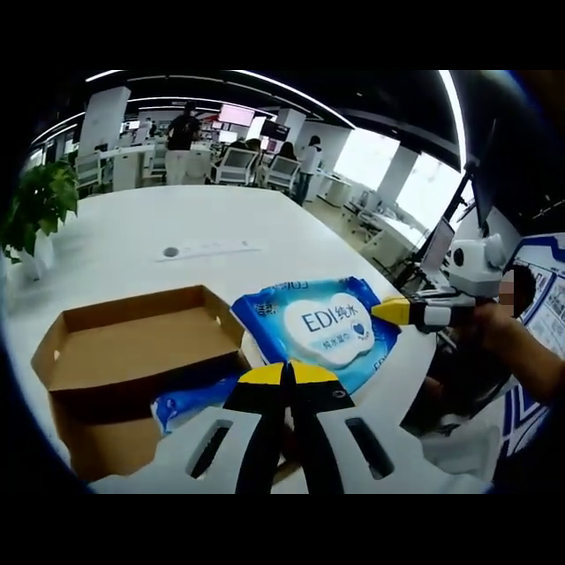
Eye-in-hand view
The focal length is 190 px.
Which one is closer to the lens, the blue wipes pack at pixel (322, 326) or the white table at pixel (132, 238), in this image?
The blue wipes pack.
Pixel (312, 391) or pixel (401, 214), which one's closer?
Pixel (312, 391).
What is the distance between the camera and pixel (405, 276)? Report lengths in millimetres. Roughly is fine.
766 millimeters.
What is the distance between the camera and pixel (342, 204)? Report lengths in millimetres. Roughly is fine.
4441 millimeters.
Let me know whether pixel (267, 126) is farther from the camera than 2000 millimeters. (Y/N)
Y.
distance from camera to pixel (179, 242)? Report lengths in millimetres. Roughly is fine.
427 millimeters.
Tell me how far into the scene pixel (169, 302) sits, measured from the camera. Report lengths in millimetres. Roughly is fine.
264 millimeters.
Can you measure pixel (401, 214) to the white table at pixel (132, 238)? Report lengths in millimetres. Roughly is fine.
4971 millimeters.
